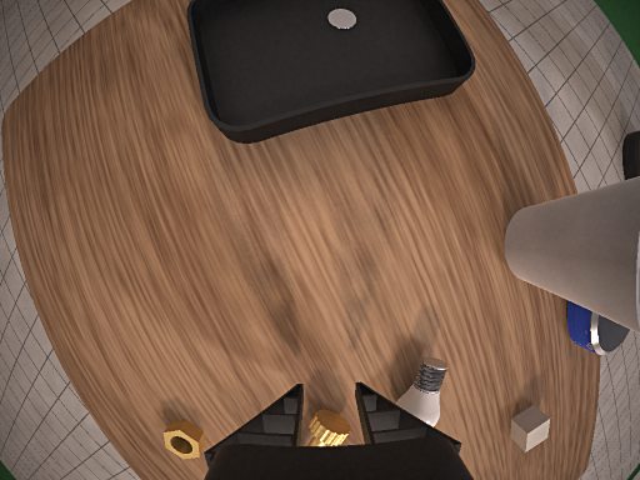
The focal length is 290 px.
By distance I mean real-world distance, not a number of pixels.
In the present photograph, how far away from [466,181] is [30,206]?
1.051ft

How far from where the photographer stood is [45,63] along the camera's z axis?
0.472ft

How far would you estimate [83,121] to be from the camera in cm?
14.9

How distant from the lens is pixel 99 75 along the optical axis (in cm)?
14.8

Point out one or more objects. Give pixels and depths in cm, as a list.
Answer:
- coin (341, 19): 15.0 cm
- bolt (328, 429): 14.2 cm
- tray (319, 60): 15.2 cm
- nut (181, 444): 15.6 cm
- bulb (425, 391): 14.3 cm
- cup (584, 249): 9.1 cm

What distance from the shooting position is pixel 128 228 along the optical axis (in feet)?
0.506

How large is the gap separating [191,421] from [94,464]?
0.515 ft

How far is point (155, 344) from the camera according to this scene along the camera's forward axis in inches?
6.21

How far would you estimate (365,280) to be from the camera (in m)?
0.161

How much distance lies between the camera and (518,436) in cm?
16.1

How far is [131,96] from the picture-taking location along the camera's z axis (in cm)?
15.1

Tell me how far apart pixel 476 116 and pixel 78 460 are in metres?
0.459

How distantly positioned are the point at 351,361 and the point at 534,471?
271 mm

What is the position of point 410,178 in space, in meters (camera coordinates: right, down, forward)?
(0.052, -0.036, 0.160)

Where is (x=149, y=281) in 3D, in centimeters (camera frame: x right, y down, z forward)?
(-10.4, 2.6, 15.6)
